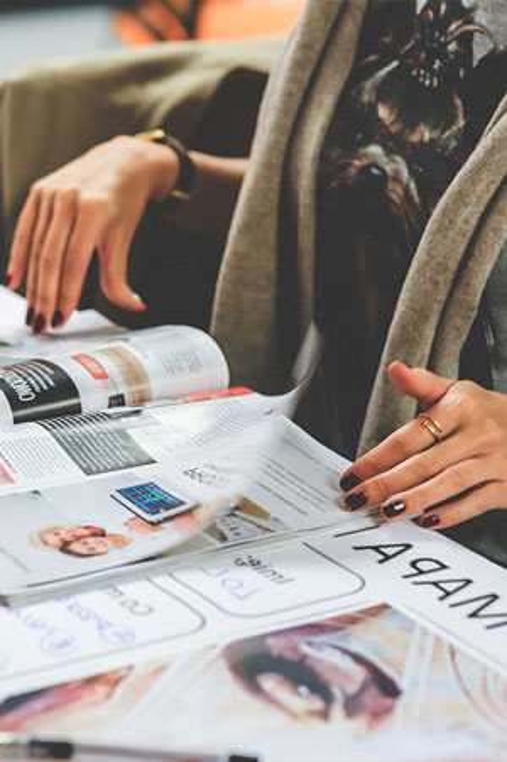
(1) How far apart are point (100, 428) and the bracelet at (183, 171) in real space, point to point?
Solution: 31.9cm
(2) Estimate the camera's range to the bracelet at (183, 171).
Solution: 101.3cm
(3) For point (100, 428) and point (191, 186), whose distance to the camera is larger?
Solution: point (191, 186)
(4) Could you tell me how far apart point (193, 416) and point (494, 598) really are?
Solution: 19.5cm
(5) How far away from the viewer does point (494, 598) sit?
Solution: 66.0cm
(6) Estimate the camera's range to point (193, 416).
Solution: 76.6cm
